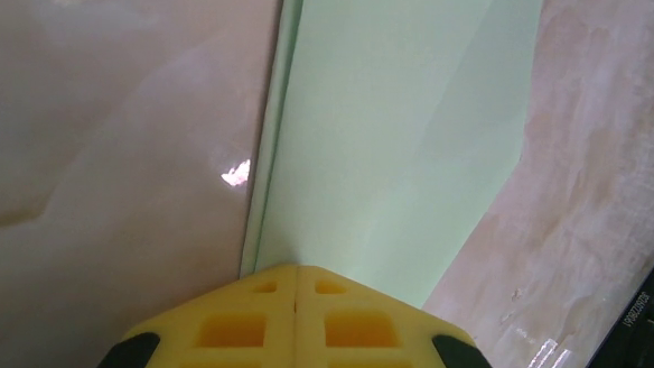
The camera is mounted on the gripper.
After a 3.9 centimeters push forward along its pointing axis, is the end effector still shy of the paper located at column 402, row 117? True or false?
False
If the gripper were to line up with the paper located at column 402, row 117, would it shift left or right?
right
